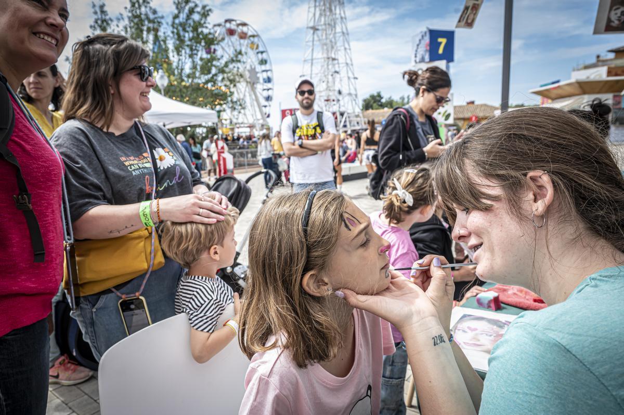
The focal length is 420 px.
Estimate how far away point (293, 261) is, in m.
0.777
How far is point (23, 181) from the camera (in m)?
0.761
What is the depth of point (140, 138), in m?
1.145
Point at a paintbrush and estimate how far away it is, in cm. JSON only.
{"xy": [442, 266], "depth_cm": 86.0}
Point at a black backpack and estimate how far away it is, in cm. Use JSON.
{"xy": [380, 172], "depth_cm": 200.2}
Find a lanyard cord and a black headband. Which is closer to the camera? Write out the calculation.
Lanyard cord: pixel (153, 227), depth ≈ 106.1 cm
Black headband: pixel (308, 214), depth ≈ 79.5 cm
Compare the depths: 79.5 < 106.1
Closer: black headband
